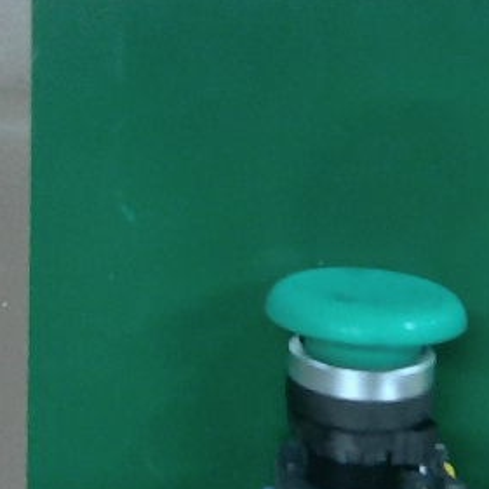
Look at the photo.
How long do you think the green button at (359, 317) is, in inches?
=> Estimated 1.5 inches.
The green button at (359, 317) — depth, in inches?
=> About 5.7 inches from the camera.
